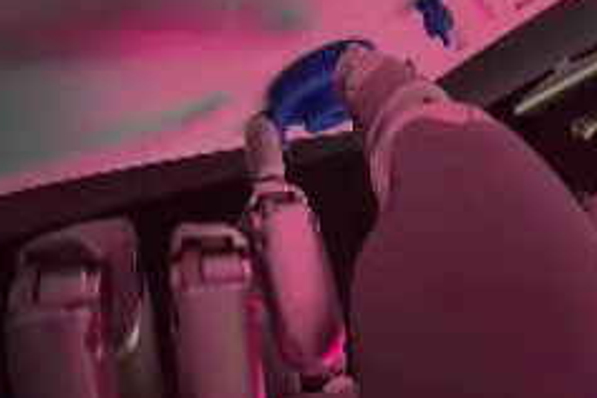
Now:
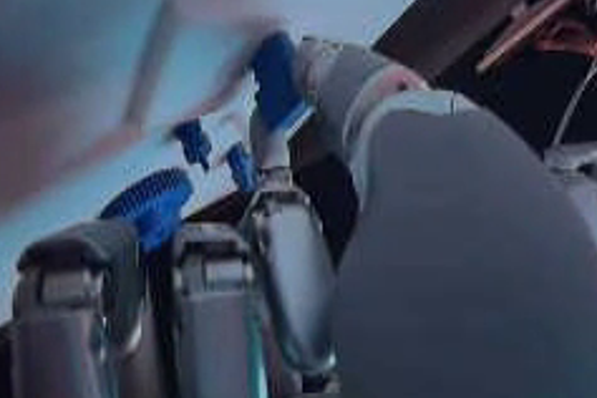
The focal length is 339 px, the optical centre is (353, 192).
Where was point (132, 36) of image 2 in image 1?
out of view
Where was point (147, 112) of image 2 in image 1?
out of view
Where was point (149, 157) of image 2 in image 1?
[386, 12]
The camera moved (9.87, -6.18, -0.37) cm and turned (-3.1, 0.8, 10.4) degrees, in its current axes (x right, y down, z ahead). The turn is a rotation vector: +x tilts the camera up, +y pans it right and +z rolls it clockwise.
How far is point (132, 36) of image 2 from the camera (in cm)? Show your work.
In image 1: out of view, so can't triangulate
Depth ≈ 8.0 cm
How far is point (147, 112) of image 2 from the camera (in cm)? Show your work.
In image 1: out of view, so can't triangulate
Depth ≈ 10.5 cm
